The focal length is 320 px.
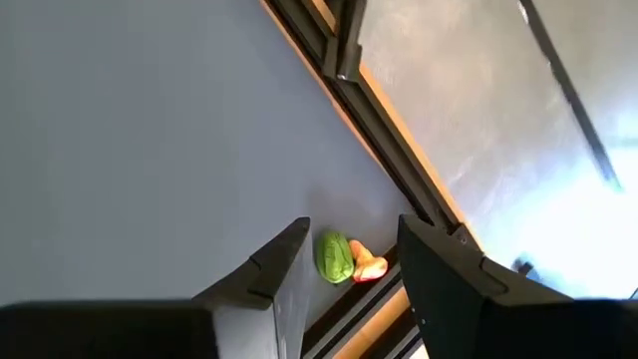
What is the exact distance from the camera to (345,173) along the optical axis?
25.5 centimetres

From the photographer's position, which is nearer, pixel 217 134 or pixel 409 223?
pixel 409 223

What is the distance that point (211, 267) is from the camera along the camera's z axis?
0.230m

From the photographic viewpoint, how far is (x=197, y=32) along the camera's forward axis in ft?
0.695

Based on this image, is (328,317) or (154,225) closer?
(154,225)

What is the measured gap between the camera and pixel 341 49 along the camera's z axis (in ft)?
0.728

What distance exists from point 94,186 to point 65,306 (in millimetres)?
203

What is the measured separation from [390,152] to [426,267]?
0.176 m

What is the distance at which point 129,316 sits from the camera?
0.035 meters

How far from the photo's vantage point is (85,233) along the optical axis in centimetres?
20.3

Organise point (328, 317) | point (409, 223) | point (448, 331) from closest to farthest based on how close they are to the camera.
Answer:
point (448, 331) → point (409, 223) → point (328, 317)

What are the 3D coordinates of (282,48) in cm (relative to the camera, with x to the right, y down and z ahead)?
(-2.5, -9.4, 23.0)

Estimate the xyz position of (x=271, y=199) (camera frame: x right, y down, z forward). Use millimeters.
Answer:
(-34, 15, 239)

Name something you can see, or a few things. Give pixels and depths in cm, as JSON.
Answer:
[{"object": "dark frame rail", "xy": [343, 69], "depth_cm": 22.2}]

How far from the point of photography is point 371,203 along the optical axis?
264 mm

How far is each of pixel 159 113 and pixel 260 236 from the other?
0.109 metres

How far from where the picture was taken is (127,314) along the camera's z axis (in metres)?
0.035

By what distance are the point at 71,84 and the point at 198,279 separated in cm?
14.8
